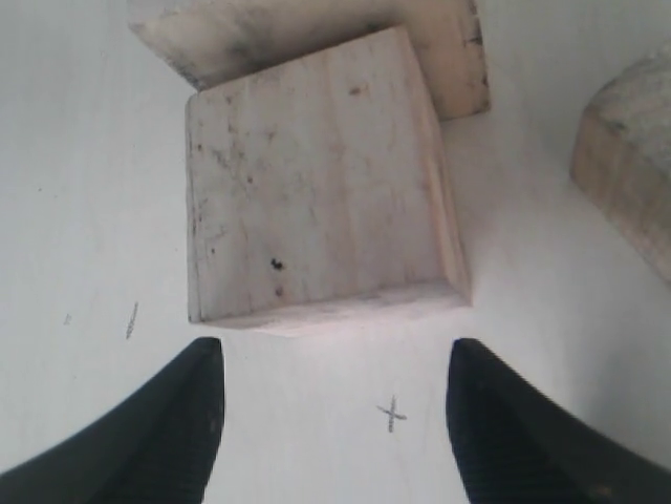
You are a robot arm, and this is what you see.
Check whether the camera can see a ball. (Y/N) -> N
